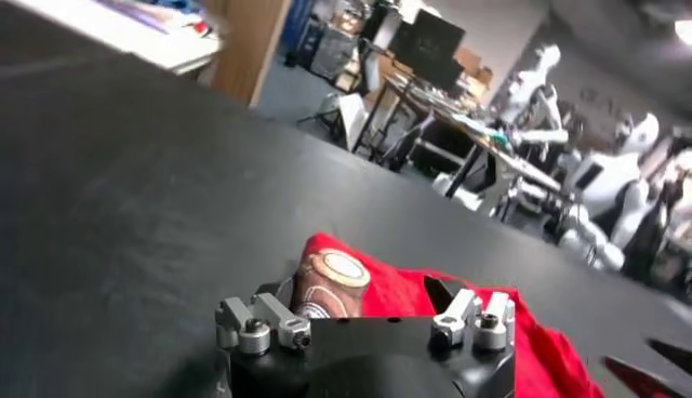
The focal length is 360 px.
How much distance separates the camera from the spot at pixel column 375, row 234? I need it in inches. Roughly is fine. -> 16
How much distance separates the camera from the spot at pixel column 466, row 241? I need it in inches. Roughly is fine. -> 21
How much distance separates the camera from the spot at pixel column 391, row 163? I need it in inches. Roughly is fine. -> 95
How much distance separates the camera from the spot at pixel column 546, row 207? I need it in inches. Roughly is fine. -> 65
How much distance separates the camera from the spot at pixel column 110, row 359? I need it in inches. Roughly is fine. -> 7
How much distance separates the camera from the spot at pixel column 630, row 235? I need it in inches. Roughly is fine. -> 66
